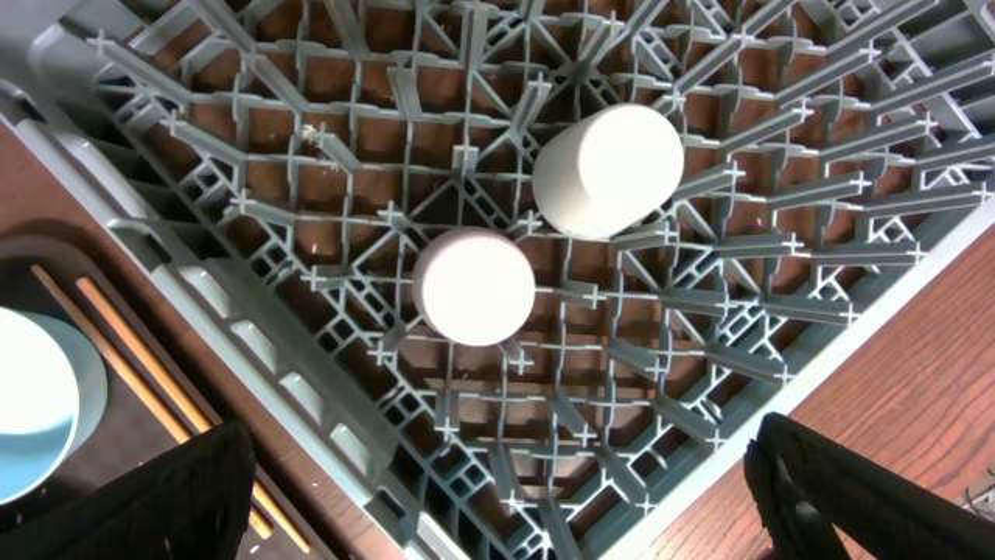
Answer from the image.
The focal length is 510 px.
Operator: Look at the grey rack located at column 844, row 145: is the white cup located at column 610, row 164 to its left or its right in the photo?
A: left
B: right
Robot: A
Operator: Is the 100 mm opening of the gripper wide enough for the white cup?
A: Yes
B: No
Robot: A
